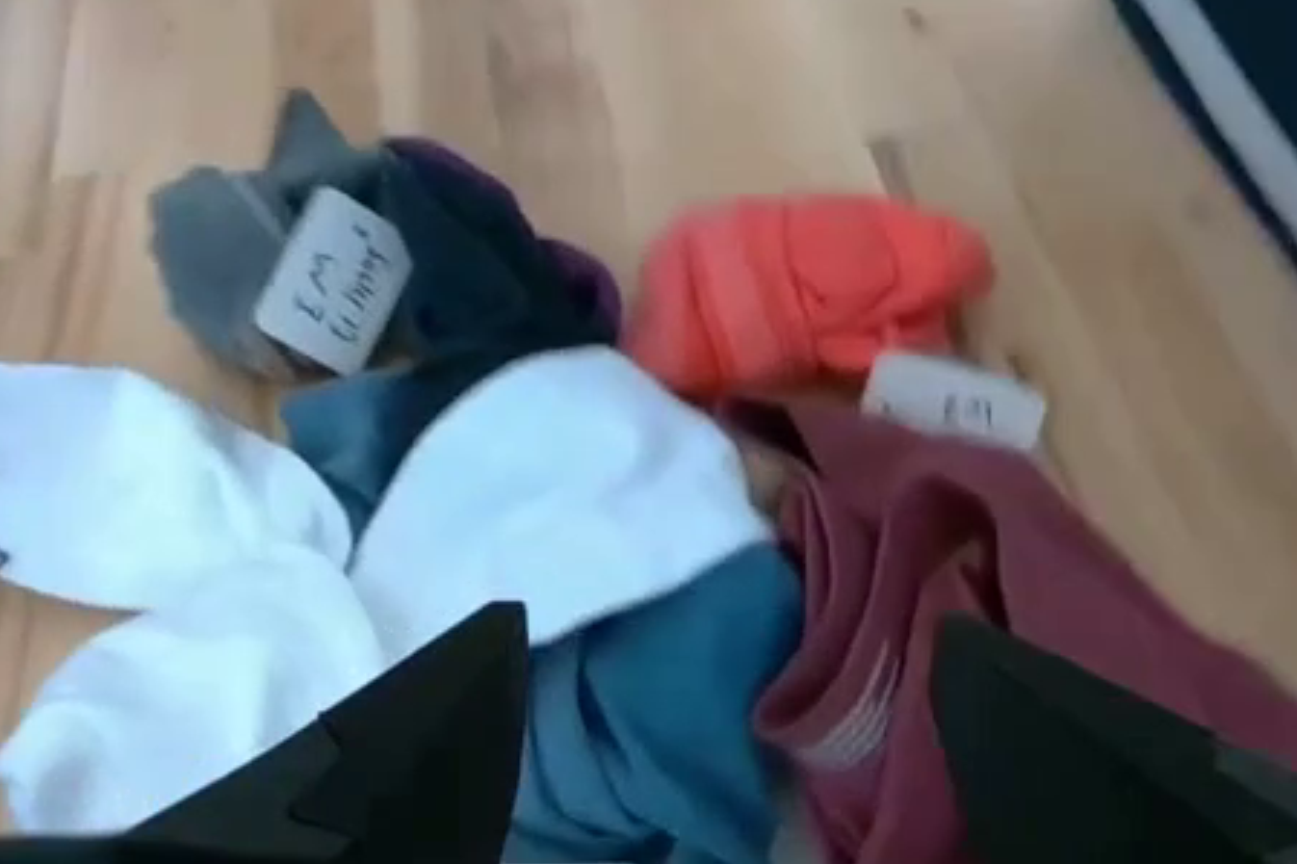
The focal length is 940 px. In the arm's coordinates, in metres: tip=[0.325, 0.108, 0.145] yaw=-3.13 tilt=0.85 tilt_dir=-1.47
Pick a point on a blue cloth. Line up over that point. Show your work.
Blue cloth: pixel (648, 781)
Spot straight below the gripper: (742, 805)
Offset right in the picture ≈ -0.021 m
Offset up in the picture ≈ 0.004 m
Picture right, in the arm's axes = (cos(yaw), sin(yaw)) = (cos(-3.13), sin(-3.13)) = (-1.000, -0.012)
Picture up, in the arm's axes = (-sin(yaw), cos(yaw)) = (0.012, -1.000)
Move = offset right · picture right + offset up · picture up = -0.021 · (-1.000, -0.012) + 0.004 · (0.012, -1.000) = (0.021, -0.004) m
Goal = tip + move = (0.325, 0.108) + (0.021, -0.004) = (0.346, 0.104) m
Distance to move = √(0.021² + (-0.004)²) = 0.021 m
Lined up to begin with (within 0.02 m)? 0.021 ≥ 0.02, so no
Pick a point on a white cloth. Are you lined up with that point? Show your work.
White cloth: pixel (564, 501)
Spot straight below the gripper: (742, 805)
Offset right in the picture ≈ -0.039 m
Offset up in the picture ≈ 0.066 m
Picture right, in the arm's axes = (cos(yaw), sin(yaw)) = (cos(-3.13), sin(-3.13)) = (-1.000, -0.012)
Picture up, in the arm's axes = (-sin(yaw), cos(yaw)) = (0.012, -1.000)
Move = offset right · picture right + offset up · picture up = -0.039 · (-1.000, -0.012) + 0.066 · (0.012, -1.000) = (0.040, -0.066) m
Goal = tip + move = (0.325, 0.108) + (0.040, -0.066) = (0.365, 0.042) m
Distance to move = √(0.040² + (-0.066)²) = 0.077 m
Lined up (within 0.02 m)? 0.077 ≥ 0.02, so no
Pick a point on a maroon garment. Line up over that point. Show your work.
Maroon garment: pixel (928, 527)
Spot straight below the gripper: (742, 805)
Offset right in the picture ≈ 0.045 m
Offset up in the picture ≈ 0.058 m
Picture right, in the arm's axes = (cos(yaw), sin(yaw)) = (cos(-3.13), sin(-3.13)) = (-1.000, -0.012)
Picture up, in the arm's axes = (-sin(yaw), cos(yaw)) = (0.012, -1.000)
Move = offset right · picture right + offset up · picture up = 0.045 · (-1.000, -0.012) + 0.058 · (0.012, -1.000) = (-0.044, -0.059) m
Goal = tip + move = (0.325, 0.108) + (-0.044, -0.059) = (0.281, 0.049) m
Distance to move = √((-0.044)² + (-0.059)²) = 0.074 m
Lined up to begin with (within 0.02 m)? 0.074 ≥ 0.02, so no
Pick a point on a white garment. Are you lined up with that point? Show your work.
White garment: pixel (212, 674)
Spot straight below the gripper: (742, 805)
Offset right in the picture ≈ -0.125 m
Offset up in the picture ≈ 0.029 m
Picture right, in the arm's axes = (cos(yaw), sin(yaw)) = (cos(-3.13), sin(-3.13)) = (-1.000, -0.012)
Picture up, in the arm's axes = (-sin(yaw), cos(yaw)) = (0.012, -1.000)
Move = offset right · picture right + offset up · picture up = -0.125 · (-1.000, -0.012) + 0.029 · (0.012, -1.000) = (0.125, -0.028) m
Goal = tip + move = (0.325, 0.108) + (0.125, -0.028) = (0.450, 0.080) m
Distance to move = √(0.125² + (-0.028)²) = 0.128 m
Lined up (within 0.02 m)? 0.128 ≥ 0.02, so no
